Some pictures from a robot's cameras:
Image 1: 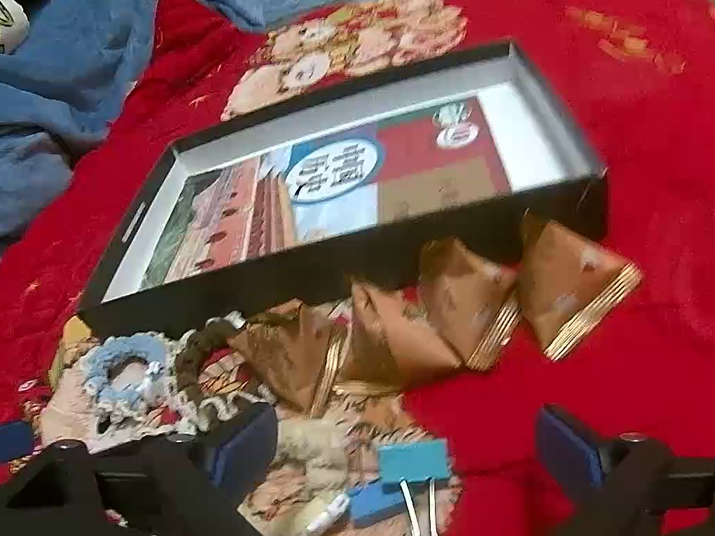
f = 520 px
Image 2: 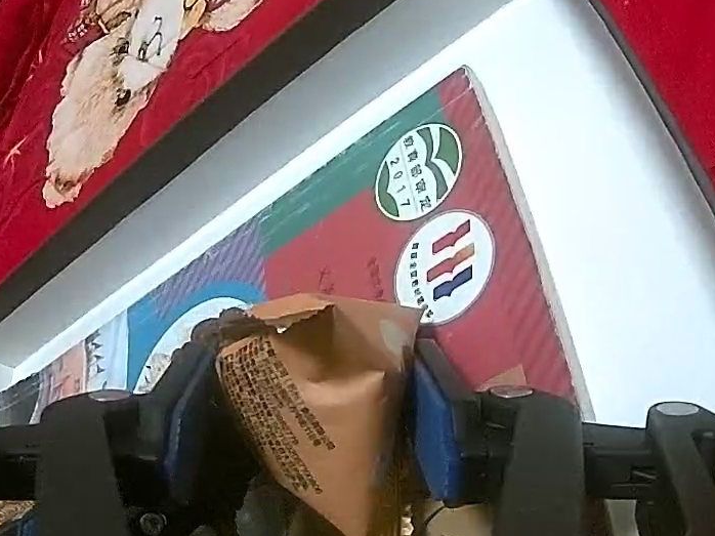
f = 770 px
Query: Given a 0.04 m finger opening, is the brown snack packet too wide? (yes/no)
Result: no
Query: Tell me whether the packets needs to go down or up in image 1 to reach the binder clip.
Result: down
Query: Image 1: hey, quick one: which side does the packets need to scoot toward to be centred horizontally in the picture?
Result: left
